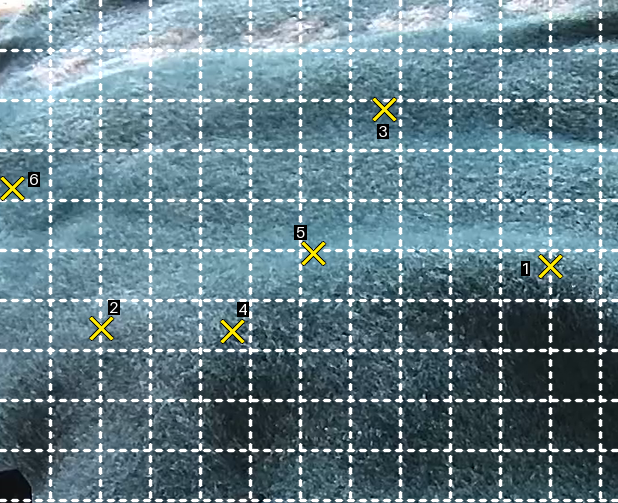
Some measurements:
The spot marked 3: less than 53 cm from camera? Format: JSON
{"value": true}

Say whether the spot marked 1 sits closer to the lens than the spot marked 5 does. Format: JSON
{"value": true}

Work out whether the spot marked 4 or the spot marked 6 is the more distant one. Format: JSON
{"value": "spot marked 6"}

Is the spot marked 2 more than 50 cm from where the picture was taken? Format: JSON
{"value": false}

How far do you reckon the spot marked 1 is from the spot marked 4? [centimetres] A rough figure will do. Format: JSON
{"value_cm": 9}

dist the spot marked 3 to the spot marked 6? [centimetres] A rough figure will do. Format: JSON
{"value_cm": 17}

